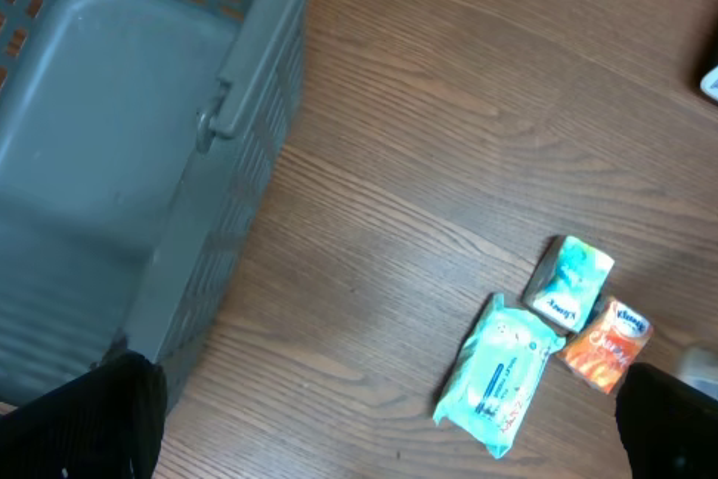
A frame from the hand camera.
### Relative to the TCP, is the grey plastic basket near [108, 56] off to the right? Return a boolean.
false

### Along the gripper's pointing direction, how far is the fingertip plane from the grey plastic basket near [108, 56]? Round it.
roughly 0.37 metres

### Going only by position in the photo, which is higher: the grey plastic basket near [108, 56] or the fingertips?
the grey plastic basket near [108, 56]

